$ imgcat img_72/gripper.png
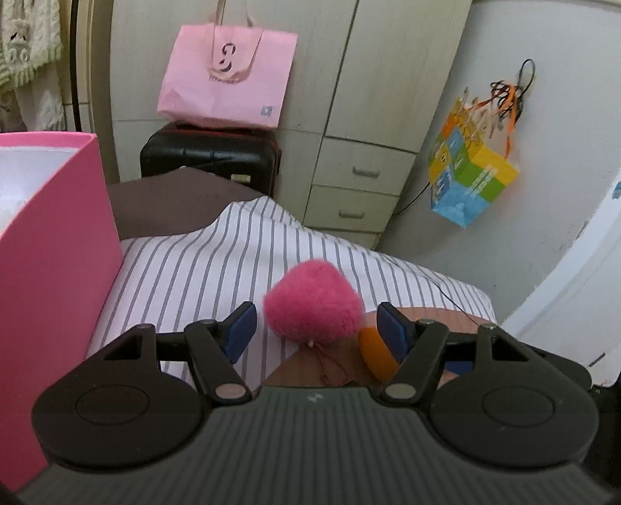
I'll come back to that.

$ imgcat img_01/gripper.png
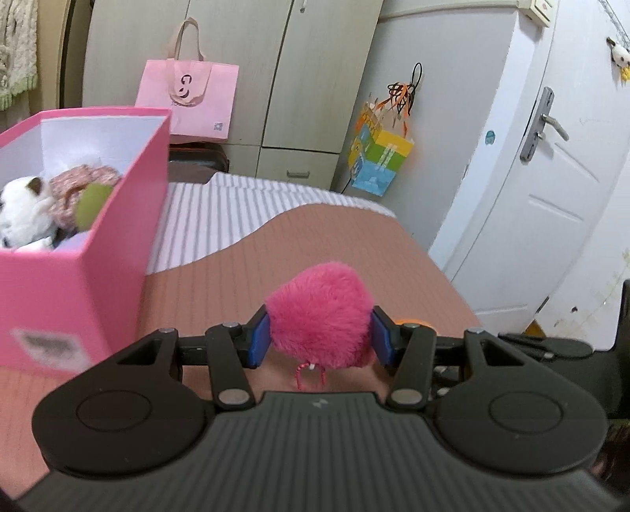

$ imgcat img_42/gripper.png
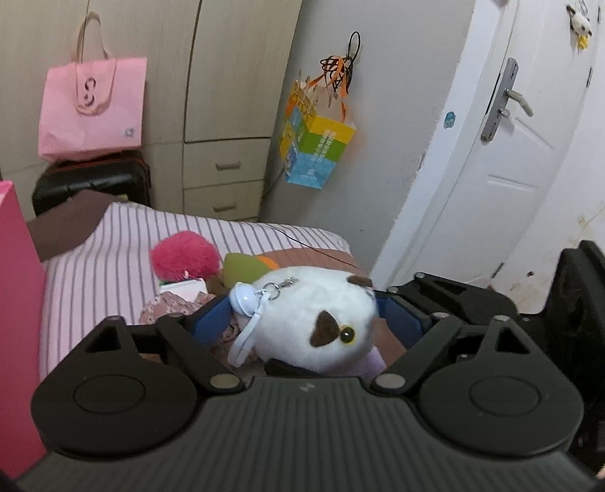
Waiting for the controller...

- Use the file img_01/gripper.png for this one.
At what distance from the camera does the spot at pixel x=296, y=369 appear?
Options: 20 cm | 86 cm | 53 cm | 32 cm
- 20 cm
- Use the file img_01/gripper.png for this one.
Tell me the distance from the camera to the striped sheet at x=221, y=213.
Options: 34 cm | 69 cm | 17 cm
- 34 cm
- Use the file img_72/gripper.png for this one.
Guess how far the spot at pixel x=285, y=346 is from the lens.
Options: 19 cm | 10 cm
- 19 cm
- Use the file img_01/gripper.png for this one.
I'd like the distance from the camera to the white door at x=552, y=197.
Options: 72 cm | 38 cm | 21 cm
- 72 cm
